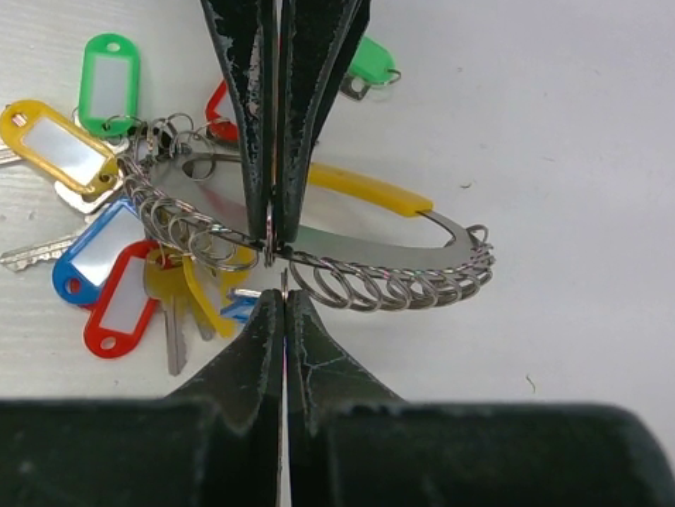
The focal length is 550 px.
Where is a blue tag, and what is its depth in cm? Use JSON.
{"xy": [82, 270], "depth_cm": 20.9}
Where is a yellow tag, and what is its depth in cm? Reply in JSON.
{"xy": [34, 130], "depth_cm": 21.6}
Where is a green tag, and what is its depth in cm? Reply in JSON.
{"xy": [110, 79], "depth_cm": 22.9}
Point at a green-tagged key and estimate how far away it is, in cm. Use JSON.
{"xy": [370, 69], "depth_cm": 26.4}
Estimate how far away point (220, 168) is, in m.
0.238
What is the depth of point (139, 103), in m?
0.234
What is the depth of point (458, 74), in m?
0.292
